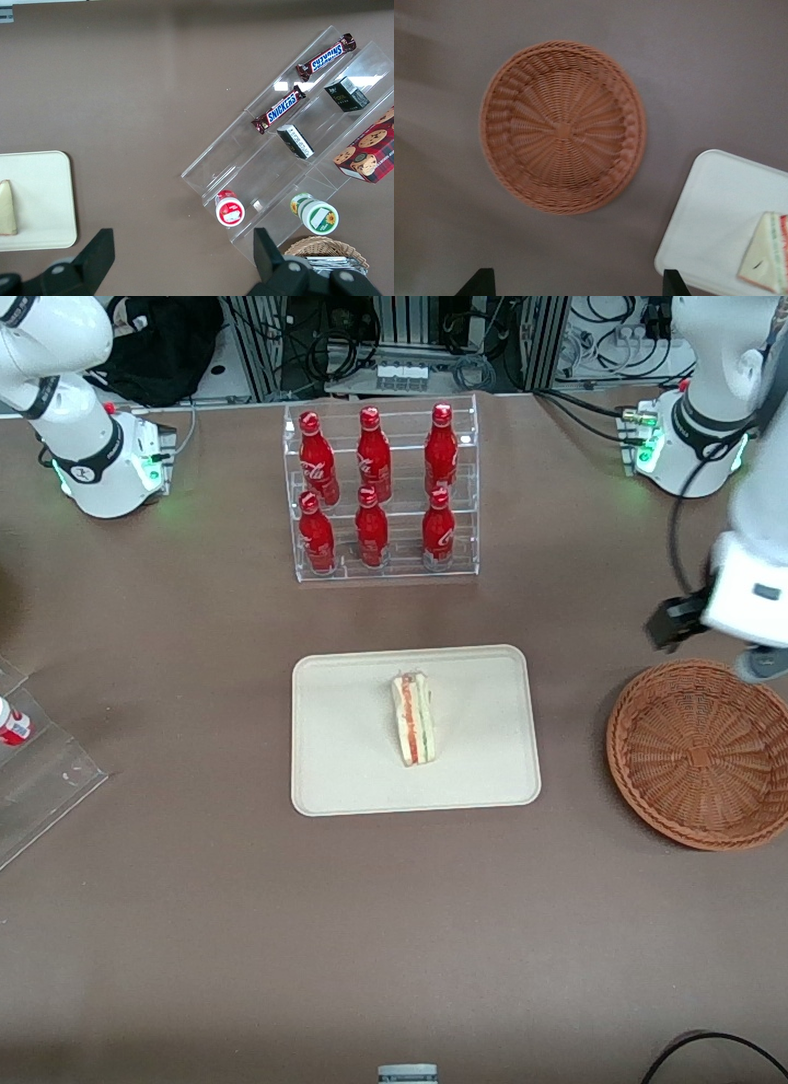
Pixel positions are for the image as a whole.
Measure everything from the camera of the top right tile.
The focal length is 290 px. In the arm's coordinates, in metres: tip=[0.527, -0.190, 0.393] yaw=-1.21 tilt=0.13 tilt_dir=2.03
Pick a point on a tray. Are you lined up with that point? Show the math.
Tray: pixel (711, 214)
Where the gripper would land: (620, 175)
Gap right in the image ~ 0.170 m
Gap up in the image ~ -0.081 m
Image right, in the arm's axes = (cos(yaw), sin(yaw)) = (cos(-1.21), sin(-1.21)) = (0.353, -0.936)
Image up, in the arm's axes = (-sin(yaw), cos(yaw)) = (0.936, 0.353)
Move = gap right * image right + gap up * image up = 0.170 * (0.353, -0.936) + (-0.081) * (0.936, 0.353) = (-0.016, -0.188) m
Target = tip + move = (0.527, -0.190) + (-0.016, -0.188) = (0.511, -0.378) m
Distance to move = sqrt((-0.016)**2 + (-0.188)**2) = 0.189 m
Lined up (within 0.02 m)? 0.189 >= 0.02, so no
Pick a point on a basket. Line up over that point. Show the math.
Basket: pixel (561, 126)
Where the gripper would land: (620, 175)
Gap right in the image ~ -0.109 m
Gap up in the image ~ 0.084 m
Image right, in the arm's axes = (cos(yaw), sin(yaw)) = (cos(-1.21), sin(-1.21)) = (0.353, -0.936)
Image up, in the arm's axes = (-sin(yaw), cos(yaw)) = (0.936, 0.353)
Move = gap right * image right + gap up * image up = -0.109 * (0.353, -0.936) + 0.084 * (0.936, 0.353) = (0.040, 0.132) m
Target = tip + move = (0.527, -0.190) + (0.040, 0.132) = (0.567, -0.058) m
Distance to move = sqrt(0.040**2 + 0.132**2) = 0.138 m
Lined up already (within 0.02 m)? 0.138 >= 0.02, so no
